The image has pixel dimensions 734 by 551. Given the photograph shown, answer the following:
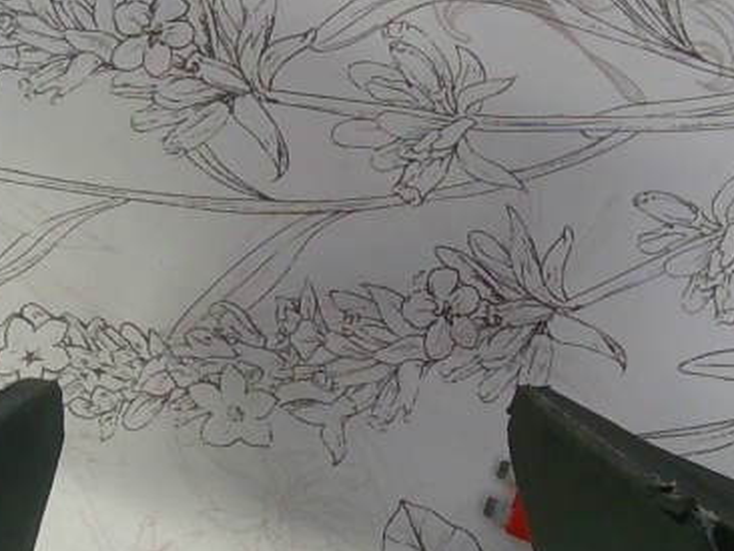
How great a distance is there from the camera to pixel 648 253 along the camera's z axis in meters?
0.203

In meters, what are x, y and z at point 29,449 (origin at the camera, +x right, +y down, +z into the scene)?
(-0.057, 0.029, 0.126)

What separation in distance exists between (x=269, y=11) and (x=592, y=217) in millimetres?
96

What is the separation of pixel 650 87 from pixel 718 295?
0.055 m

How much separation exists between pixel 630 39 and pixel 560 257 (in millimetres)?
59

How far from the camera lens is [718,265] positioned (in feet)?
0.670

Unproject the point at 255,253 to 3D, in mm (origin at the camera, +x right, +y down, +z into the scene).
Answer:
(-28, -5, 193)

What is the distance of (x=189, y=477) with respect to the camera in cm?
18.7

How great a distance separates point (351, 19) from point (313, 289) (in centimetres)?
6.9

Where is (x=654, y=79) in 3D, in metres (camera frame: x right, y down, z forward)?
(0.072, -0.049, 0.208)

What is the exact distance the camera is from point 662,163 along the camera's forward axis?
0.205 m

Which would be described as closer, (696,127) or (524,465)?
(524,465)

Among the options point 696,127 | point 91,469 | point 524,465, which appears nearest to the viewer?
point 524,465

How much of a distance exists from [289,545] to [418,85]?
11.8cm

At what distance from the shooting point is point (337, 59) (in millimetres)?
200

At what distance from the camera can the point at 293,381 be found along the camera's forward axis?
191 mm

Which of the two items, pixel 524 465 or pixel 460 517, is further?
pixel 460 517

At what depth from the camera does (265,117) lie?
19.7 cm

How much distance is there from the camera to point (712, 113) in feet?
0.682

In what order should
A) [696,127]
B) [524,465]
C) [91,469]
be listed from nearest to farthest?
[524,465] → [91,469] → [696,127]

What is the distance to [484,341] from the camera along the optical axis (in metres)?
0.197

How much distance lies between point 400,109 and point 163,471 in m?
0.107
